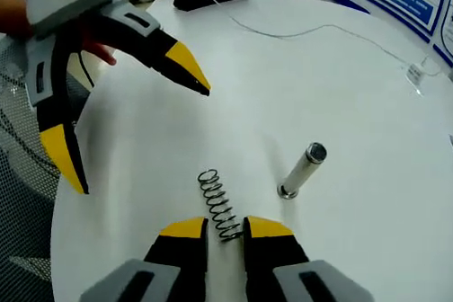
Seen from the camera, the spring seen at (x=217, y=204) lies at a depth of 128 mm.
